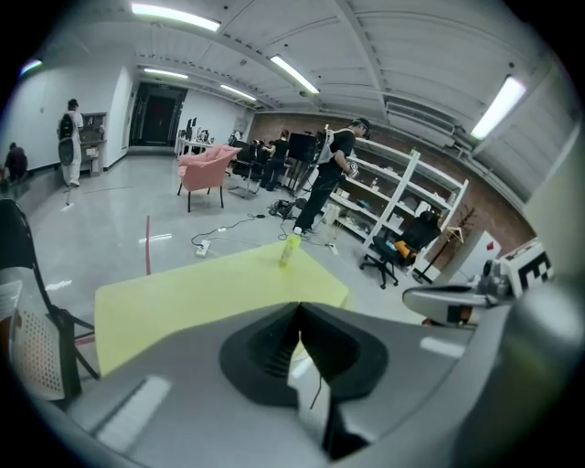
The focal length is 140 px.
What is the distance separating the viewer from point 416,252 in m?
1.370

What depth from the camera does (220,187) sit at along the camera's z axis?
5.706 feet

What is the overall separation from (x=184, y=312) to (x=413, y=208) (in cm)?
335.7

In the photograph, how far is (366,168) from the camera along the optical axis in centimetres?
269.8

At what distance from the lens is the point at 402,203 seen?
2.054m

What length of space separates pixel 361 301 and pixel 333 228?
163.9 centimetres

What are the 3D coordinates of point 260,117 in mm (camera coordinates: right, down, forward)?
(-1480, -4770, 4532)

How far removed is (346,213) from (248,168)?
2348mm

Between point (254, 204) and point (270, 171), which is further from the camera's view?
point (270, 171)

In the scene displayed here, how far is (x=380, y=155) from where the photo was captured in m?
2.562

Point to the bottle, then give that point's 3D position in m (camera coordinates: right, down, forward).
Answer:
(289, 249), at (-0.036, 0.067, 0.614)

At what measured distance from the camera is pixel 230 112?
12.462 feet

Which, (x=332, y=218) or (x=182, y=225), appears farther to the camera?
(x=332, y=218)

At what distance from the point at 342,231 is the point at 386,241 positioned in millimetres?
1037

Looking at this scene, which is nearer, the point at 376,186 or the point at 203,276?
the point at 203,276

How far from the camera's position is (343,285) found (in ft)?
2.341

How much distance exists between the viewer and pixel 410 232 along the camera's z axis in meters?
1.631

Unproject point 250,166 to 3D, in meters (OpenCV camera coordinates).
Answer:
(-0.790, -1.151, 2.148)
